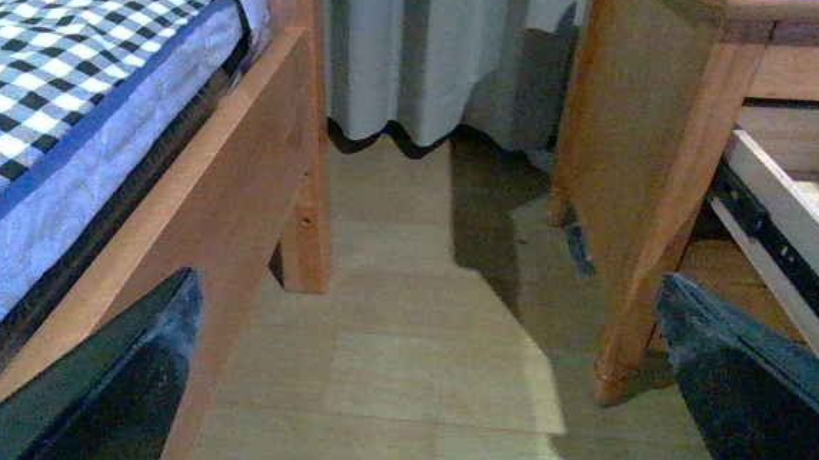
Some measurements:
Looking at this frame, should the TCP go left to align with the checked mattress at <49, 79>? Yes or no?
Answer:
yes
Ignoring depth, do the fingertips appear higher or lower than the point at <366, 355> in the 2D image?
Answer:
The fingertips are higher in the 2D image.
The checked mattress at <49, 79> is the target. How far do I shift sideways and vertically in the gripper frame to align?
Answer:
You'd move 6.3 inches to the left and 1.0 inches down.
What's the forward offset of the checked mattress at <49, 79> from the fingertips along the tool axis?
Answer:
6.7 inches ahead.
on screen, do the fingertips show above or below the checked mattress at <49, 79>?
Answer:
In the photo, the fingertips are below the checked mattress at <49, 79>.
